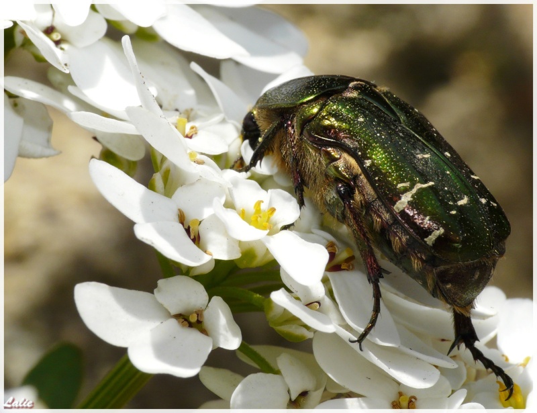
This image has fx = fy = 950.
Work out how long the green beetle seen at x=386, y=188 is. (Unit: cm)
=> 2.3 cm.
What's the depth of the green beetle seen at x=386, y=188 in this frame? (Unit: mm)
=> 57 mm.
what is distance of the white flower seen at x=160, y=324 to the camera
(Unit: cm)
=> 5.4 cm.
